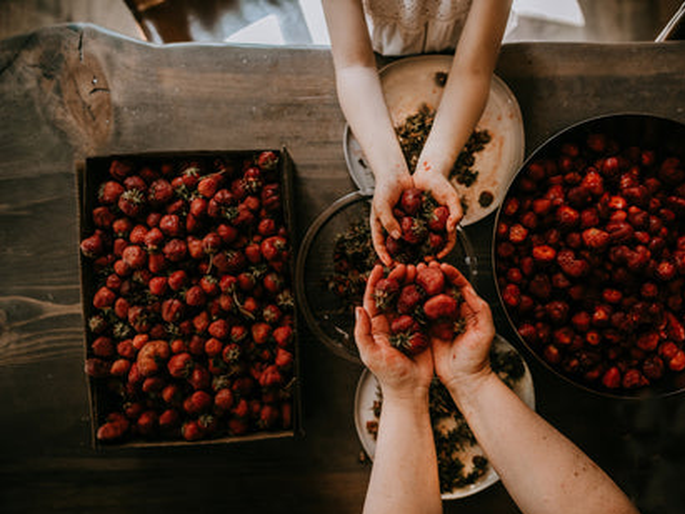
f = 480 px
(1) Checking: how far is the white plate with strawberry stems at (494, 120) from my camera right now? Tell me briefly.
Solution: Estimated at 662 millimeters.
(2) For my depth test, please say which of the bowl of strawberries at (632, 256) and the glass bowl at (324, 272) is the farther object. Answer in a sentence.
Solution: I think the glass bowl.
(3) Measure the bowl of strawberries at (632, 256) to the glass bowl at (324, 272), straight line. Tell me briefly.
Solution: About 391 millimeters.
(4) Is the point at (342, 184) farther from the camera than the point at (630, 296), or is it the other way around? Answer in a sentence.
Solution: The point at (342, 184), it's more distant.
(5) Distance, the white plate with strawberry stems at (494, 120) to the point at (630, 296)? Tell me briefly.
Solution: approx 293 millimeters
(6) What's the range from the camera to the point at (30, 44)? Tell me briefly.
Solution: 683 millimeters.
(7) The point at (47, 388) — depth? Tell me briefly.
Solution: 682 millimeters or so.
